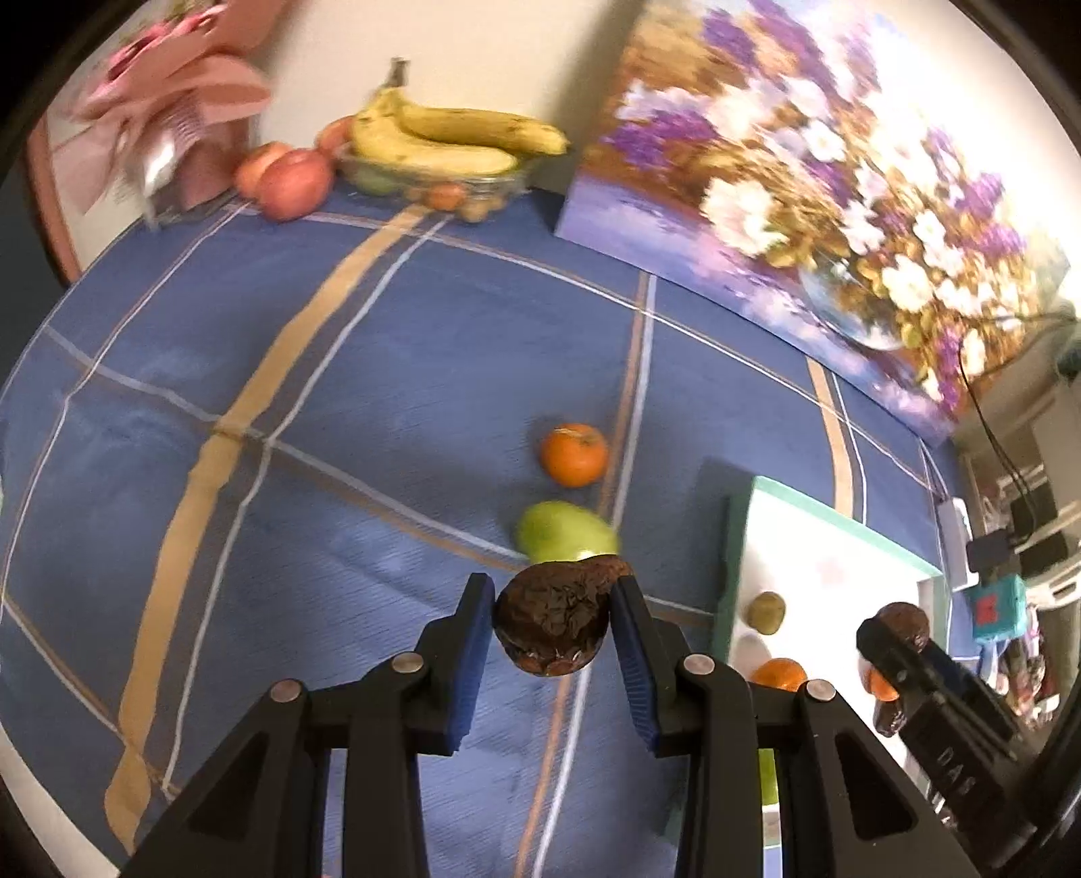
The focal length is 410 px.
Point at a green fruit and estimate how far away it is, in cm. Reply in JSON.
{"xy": [553, 529], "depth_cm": 19.3}
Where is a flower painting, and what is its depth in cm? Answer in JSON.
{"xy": [763, 163], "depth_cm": 24.6}
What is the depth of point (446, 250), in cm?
30.1
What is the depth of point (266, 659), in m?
0.157
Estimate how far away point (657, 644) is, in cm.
7.8
